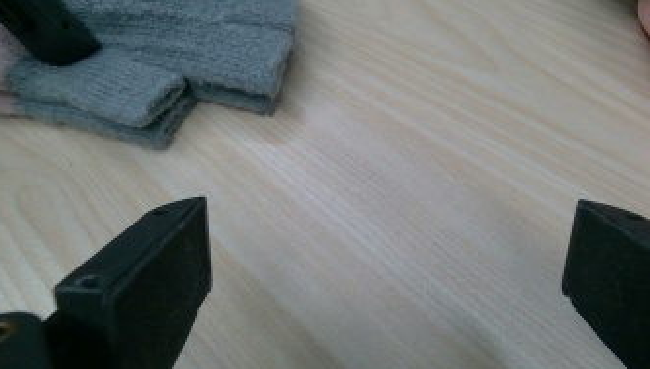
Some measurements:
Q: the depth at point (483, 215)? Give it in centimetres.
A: 14.4
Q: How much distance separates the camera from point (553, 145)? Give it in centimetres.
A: 15.7
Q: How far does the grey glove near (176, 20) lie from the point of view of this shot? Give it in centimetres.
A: 17.4
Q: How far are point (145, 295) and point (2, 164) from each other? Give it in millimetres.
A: 136
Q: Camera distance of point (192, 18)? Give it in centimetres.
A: 17.4
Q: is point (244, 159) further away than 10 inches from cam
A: No
